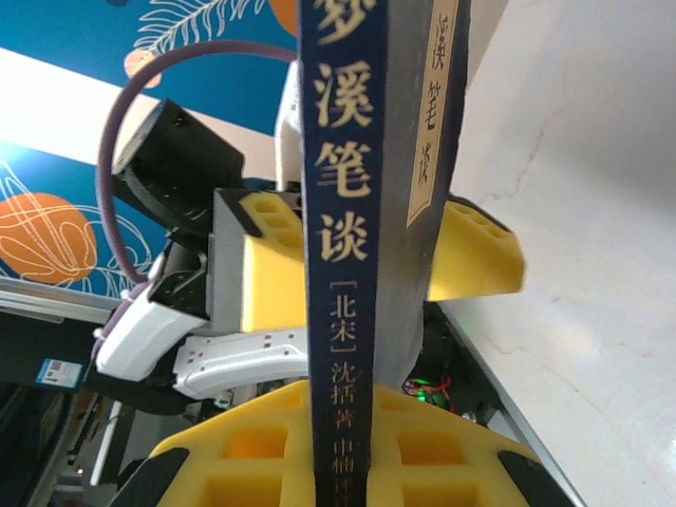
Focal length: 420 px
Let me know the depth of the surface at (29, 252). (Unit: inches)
approximately 26.1 in
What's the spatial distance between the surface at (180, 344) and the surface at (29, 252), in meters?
approximately 0.369 m
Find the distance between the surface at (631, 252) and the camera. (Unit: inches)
approximately 11.8 in
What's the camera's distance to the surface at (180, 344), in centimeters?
approximately 49.3 cm
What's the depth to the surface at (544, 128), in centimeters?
approximately 41.8 cm
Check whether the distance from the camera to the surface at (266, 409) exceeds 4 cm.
yes
